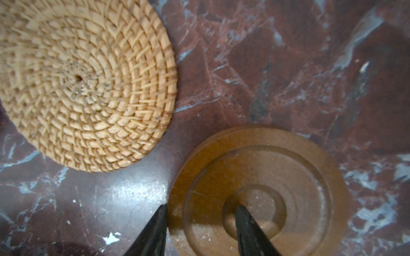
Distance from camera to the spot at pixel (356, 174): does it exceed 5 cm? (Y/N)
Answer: Y
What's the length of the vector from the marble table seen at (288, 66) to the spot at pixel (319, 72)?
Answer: 1.8 cm
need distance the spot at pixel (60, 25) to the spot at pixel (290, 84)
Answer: 12.9 cm
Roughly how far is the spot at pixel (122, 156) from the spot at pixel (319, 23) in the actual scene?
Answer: 13.1 cm
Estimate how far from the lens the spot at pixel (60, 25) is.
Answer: 7.7 cm
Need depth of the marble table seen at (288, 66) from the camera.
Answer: 8.1 cm
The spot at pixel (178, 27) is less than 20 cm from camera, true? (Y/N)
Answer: Y
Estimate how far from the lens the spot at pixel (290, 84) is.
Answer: 8.3 cm
